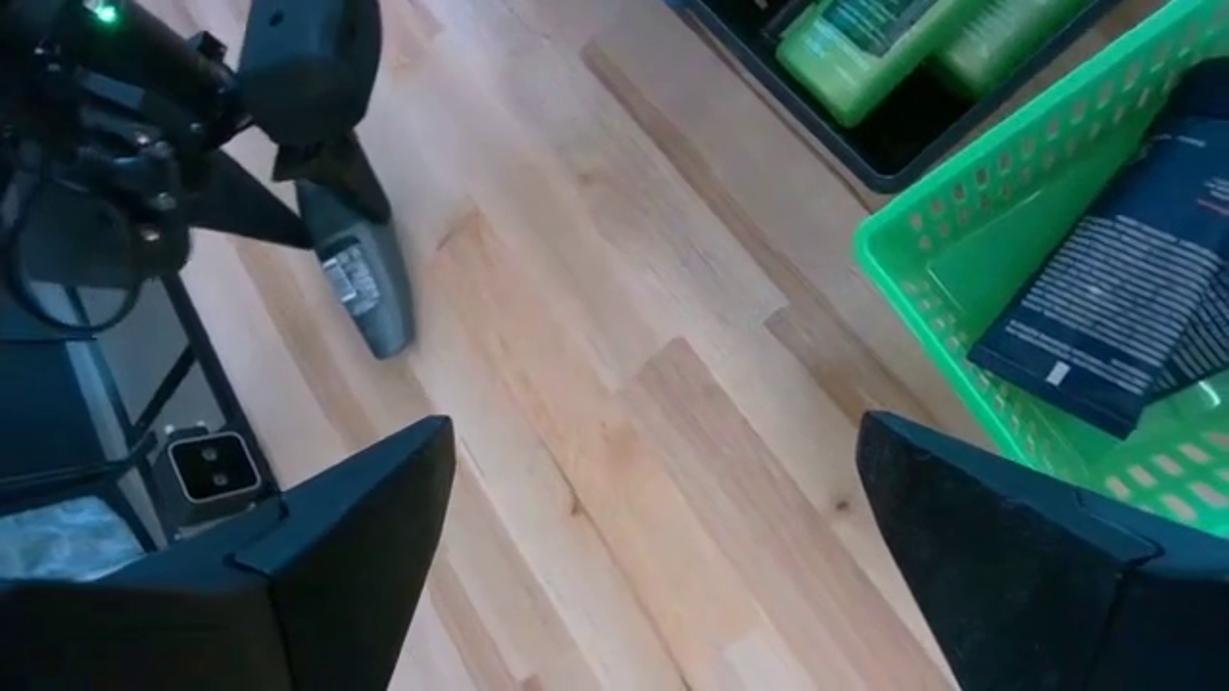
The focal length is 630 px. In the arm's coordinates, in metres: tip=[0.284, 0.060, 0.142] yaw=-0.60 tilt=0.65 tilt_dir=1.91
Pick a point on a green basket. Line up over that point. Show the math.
Green basket: pixel (953, 246)
Where the gripper would land: (847, 394)
Offset right in the picture ≈ 0.036 m
Offset up in the picture ≈ 0.054 m
Picture right, in the arm's axes = (cos(yaw), sin(yaw)) = (cos(-0.60), sin(-0.60)) = (0.825, -0.565)
Picture up, in the arm's axes = (-sin(yaw), cos(yaw)) = (0.565, 0.825)
Move = offset right × picture right + offset up × picture up = 0.036 × (0.825, -0.565) + 0.054 × (0.565, 0.825) = (0.060, 0.024) m
Target = tip + move = (0.284, 0.060) + (0.060, 0.024) = (0.344, 0.084) m
Length of the move = √(0.060² + 0.024²) = 0.065 m
Lined up to begin with (within 0.02 m)? 0.065 ≥ 0.02, so no
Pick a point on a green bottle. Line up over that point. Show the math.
Green bottle: pixel (859, 41)
Where the gripper would land: (847, 394)
Offset right in the picture ≈ 0.014 m
Offset up in the picture ≈ 0.110 m
Picture right, in the arm's axes = (cos(yaw), sin(yaw)) = (cos(-0.60), sin(-0.60)) = (0.825, -0.565)
Picture up, in the arm's axes = (-sin(yaw), cos(yaw)) = (0.565, 0.825)
Move = offset right × picture right + offset up × picture up = 0.014 × (0.825, -0.565) + 0.110 × (0.565, 0.825) = (0.074, 0.083) m
Target = tip + move = (0.284, 0.060) + (0.074, 0.083) = (0.358, 0.143) m
Length of the move = √(0.074² + 0.083²) = 0.111 m
Lined up to begin with (within 0.02 m)? 0.111 ≥ 0.02, so no
